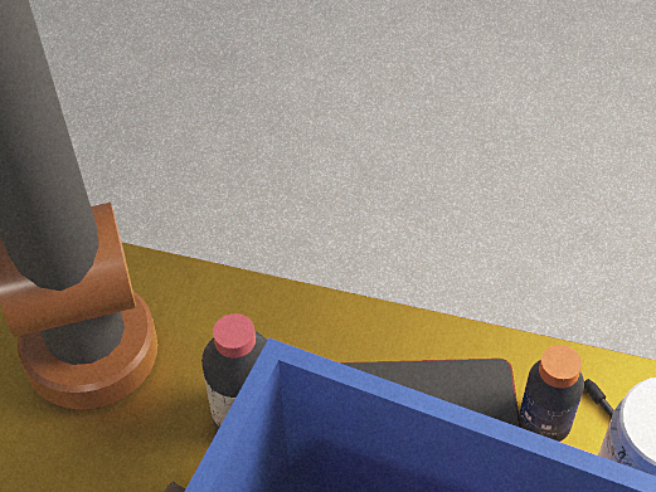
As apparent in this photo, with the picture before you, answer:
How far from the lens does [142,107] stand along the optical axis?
6.973 feet

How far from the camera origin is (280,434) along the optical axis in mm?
803

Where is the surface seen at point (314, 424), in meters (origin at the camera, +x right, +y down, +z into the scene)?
(-0.010, 0.126, 0.787)

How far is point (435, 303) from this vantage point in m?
1.84

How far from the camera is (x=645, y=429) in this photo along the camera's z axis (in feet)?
2.45

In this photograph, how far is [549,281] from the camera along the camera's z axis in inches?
73.23

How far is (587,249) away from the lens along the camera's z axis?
190.0 centimetres

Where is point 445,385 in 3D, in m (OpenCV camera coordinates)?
(0.096, 0.114, 0.909)

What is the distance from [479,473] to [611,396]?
0.21m

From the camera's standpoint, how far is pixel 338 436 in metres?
0.79

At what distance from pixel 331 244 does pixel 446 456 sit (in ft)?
3.88

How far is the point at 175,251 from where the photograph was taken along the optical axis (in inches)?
75.26

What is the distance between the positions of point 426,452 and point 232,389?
0.16m

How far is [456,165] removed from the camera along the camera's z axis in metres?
2.02

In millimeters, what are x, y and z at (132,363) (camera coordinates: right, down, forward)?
(-157, 94, 897)
